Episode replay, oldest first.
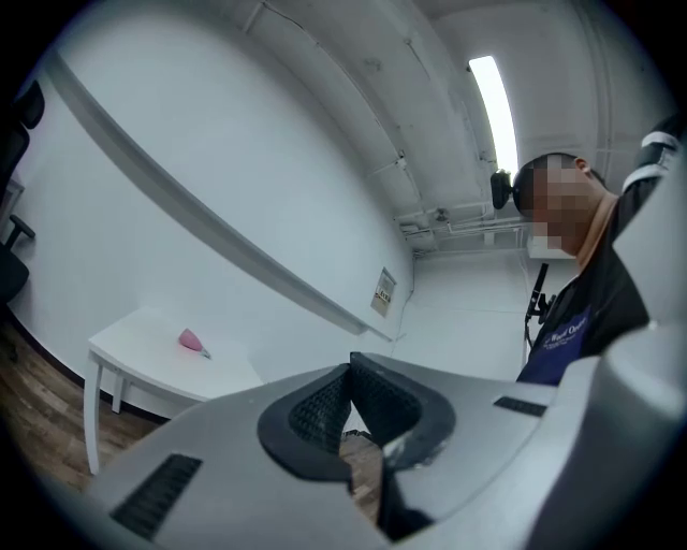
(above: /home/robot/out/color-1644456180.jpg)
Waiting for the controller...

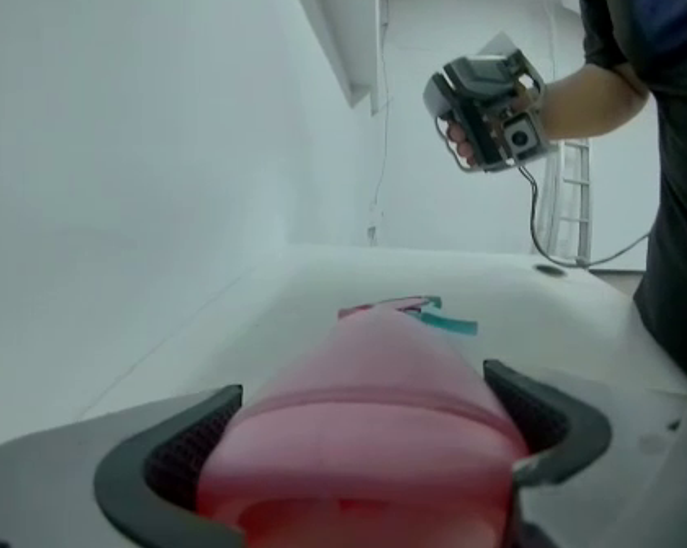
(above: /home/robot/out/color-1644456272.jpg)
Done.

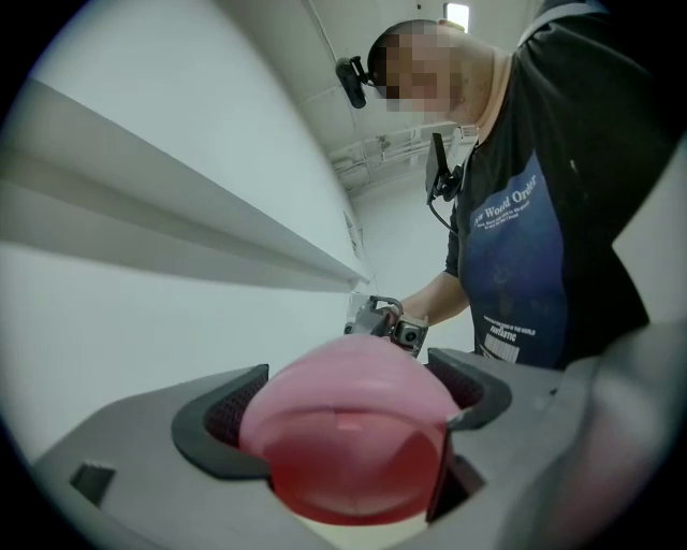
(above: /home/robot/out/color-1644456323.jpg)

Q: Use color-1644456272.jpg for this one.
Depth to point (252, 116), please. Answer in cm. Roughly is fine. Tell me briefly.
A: That's 31 cm.
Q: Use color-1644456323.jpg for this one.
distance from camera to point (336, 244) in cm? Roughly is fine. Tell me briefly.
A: About 123 cm.
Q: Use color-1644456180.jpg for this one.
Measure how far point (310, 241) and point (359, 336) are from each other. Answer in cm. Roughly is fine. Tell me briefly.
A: Somewhere around 132 cm.
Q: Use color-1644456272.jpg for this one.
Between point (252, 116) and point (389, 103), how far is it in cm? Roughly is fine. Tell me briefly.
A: approx 204 cm
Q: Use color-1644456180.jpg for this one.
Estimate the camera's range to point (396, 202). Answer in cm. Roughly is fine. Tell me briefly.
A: About 213 cm from the camera.
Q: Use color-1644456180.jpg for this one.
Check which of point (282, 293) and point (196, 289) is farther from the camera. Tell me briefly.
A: Point (282, 293), I'd say.
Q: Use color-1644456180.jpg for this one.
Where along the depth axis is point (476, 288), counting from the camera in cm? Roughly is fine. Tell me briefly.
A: 196 cm from the camera.
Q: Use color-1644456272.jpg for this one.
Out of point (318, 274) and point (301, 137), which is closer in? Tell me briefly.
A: Point (318, 274) is in front.
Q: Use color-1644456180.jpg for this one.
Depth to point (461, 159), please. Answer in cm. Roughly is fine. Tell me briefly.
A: The depth is 141 cm.
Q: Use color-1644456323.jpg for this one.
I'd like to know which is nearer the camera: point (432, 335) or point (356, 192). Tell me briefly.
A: That's point (432, 335).
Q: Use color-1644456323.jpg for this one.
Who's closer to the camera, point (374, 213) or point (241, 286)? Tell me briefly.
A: Closer: point (241, 286)
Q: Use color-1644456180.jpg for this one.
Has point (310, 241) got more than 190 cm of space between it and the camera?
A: no
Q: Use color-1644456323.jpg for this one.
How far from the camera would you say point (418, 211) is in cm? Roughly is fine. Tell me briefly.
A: Estimated at 235 cm.
